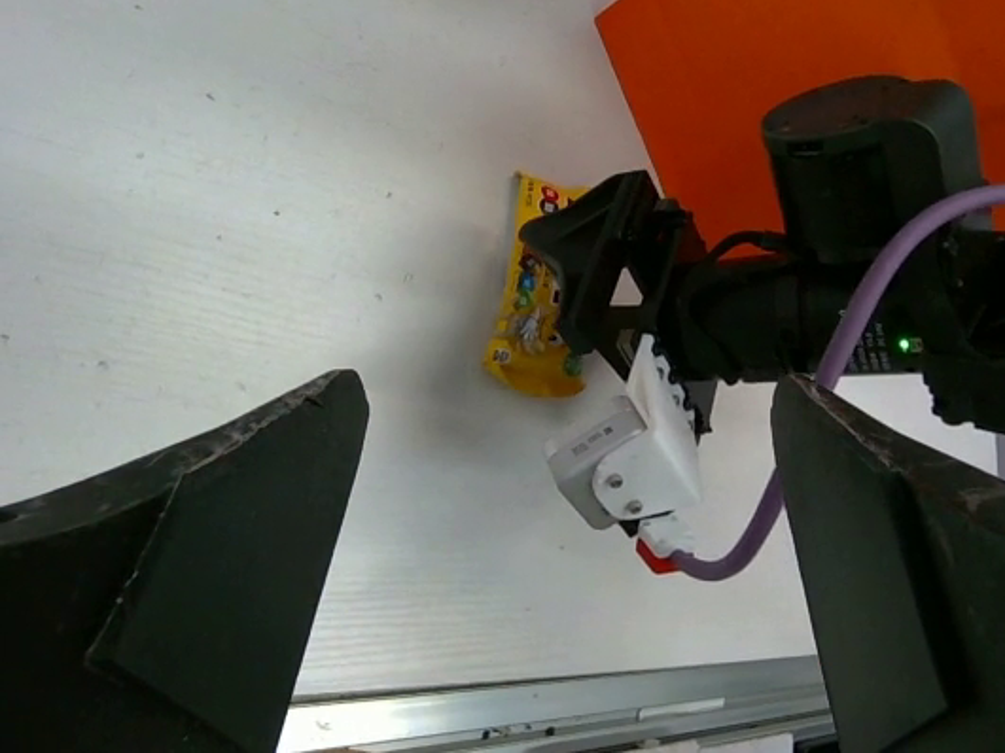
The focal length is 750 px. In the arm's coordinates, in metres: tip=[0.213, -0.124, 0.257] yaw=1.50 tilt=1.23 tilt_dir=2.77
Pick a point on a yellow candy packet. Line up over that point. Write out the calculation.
Yellow candy packet: at (527, 356)
Spot straight below the gripper: (236, 440)
Offset right in the picture: about 0.138 m
Offset up in the picture: about 0.050 m
Picture right, in the arm's axes = (cos(yaw), sin(yaw)) = (cos(1.50), sin(1.50)) = (0.071, 0.997)
Picture up, in the arm's axes = (-sin(yaw), cos(yaw)) = (-0.997, 0.071)
Move = offset right * picture right + offset up * picture up = 0.138 * (0.071, 0.997) + 0.050 * (-0.997, 0.071) = (-0.040, 0.141) m
Target = tip + move = (0.213, -0.124) + (-0.040, 0.141) = (0.173, 0.017) m
Length of the move = sqrt((-0.040)^2 + 0.141^2) = 0.147 m
Lined up before the move (within 0.02 m)? 0.147 >= 0.02, so no
